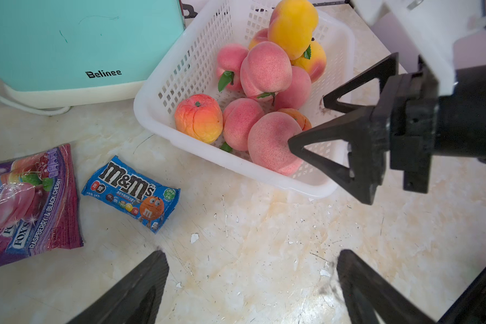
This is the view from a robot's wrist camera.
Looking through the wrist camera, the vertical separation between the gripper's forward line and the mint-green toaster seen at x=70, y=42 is 10.5 cm up.
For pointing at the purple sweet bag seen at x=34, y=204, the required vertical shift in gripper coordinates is down.
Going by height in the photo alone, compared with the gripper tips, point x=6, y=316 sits lower.
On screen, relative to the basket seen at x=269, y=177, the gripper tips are lower.
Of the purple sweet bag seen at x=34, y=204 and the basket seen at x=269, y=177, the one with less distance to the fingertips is the basket.
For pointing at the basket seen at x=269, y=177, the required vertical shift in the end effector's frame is down.
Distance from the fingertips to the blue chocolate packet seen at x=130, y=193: 22.8 cm.
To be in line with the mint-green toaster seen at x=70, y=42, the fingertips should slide 21.6 cm left.
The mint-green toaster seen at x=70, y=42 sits 22.0 cm from the camera.
